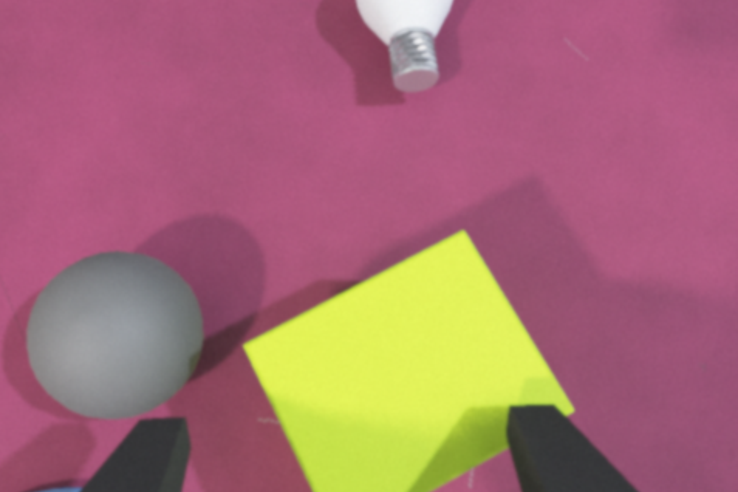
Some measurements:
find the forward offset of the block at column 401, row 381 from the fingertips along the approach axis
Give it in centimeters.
~1.0 cm.
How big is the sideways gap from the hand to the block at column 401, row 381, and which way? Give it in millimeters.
11 mm right.
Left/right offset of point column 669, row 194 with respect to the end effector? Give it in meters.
0.098 m right.
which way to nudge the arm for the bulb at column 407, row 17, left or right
Right.
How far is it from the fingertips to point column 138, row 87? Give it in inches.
~5.6 in.
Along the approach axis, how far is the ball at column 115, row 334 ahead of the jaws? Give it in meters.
~0.029 m.
